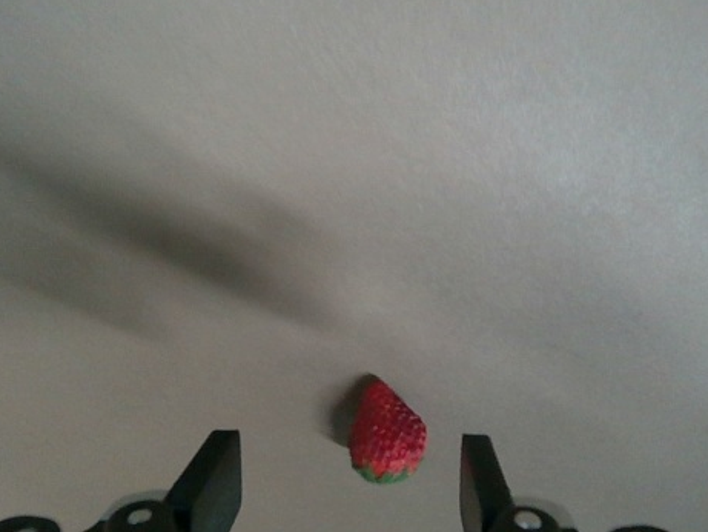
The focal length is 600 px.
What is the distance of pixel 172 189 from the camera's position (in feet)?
0.678

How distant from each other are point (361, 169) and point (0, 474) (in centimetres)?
18.5

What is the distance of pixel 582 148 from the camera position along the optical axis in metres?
0.215

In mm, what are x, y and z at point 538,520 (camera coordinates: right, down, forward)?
(35, 49, 112)

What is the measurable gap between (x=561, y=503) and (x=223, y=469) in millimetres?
198

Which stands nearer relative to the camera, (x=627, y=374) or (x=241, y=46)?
(x=241, y=46)

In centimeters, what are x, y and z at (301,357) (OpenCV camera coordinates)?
(-2.0, 3.6, 23.6)

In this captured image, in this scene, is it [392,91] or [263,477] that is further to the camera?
[263,477]

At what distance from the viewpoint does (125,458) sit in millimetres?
244

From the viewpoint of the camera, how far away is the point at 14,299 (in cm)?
21.5

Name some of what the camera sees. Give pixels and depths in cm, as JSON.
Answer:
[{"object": "counter", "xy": [506, 114], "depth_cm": 20.8}, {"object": "strawberry", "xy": [386, 431], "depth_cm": 21.8}]

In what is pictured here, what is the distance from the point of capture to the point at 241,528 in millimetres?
263

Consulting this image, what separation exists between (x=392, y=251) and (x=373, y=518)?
0.422ft

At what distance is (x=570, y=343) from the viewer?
0.807ft

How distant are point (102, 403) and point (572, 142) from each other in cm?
20.3

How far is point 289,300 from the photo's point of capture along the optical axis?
0.742 ft

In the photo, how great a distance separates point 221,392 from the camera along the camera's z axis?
23.8cm

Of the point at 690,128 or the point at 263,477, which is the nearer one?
the point at 690,128
